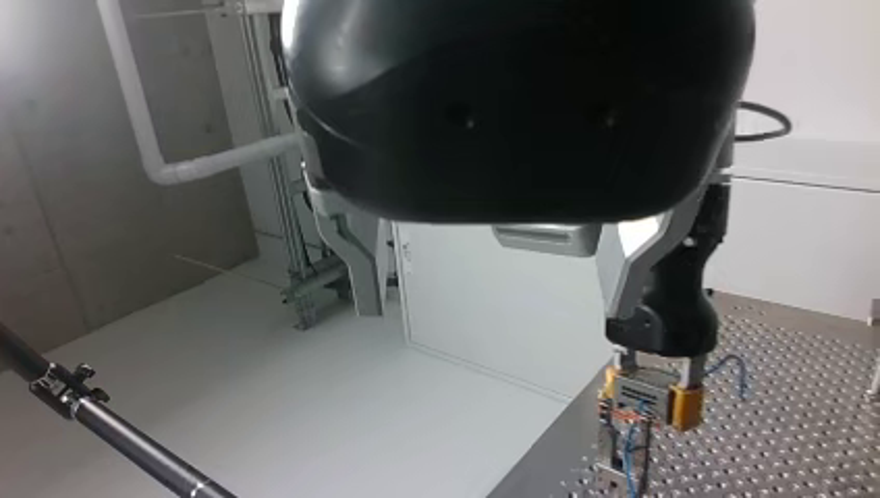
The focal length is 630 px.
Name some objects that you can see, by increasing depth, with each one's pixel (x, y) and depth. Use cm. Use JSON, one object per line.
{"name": "black tripod pole", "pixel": [63, 391], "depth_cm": 76.1}
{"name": "white cabinet", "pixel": [806, 247], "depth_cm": 120.3}
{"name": "white pipe", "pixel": [133, 84], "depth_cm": 160.2}
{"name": "white cabinet", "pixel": [536, 320], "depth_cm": 168.8}
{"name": "metal frame", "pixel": [256, 44], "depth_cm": 192.4}

